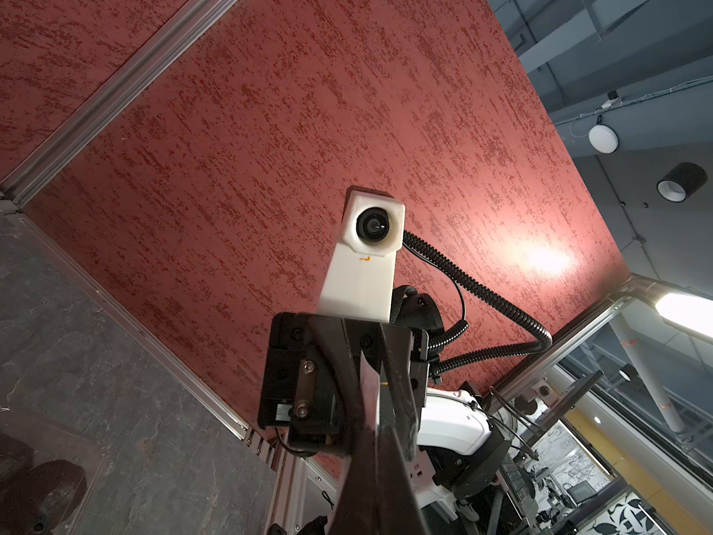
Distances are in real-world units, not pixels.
The Euclidean distance from point x=107, y=107 to point x=318, y=395 measures 71.2 cm.
The estimated depth of point x=229, y=356 from the camera is 76.1 cm.
From the lens, point x=318, y=395 is about 16.8 cm away.
